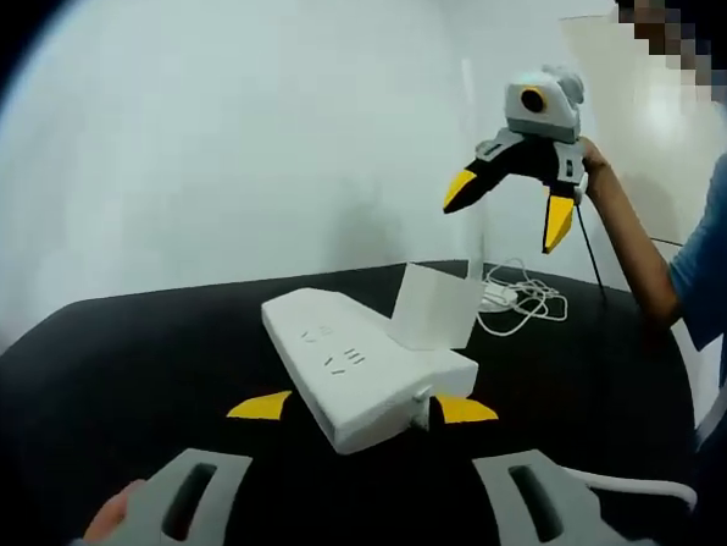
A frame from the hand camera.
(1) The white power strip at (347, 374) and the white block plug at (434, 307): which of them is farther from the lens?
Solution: the white block plug
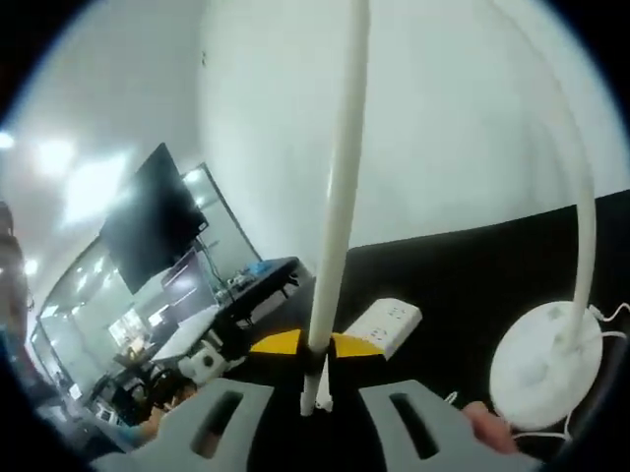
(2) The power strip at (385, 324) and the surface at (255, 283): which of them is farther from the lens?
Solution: the surface at (255, 283)
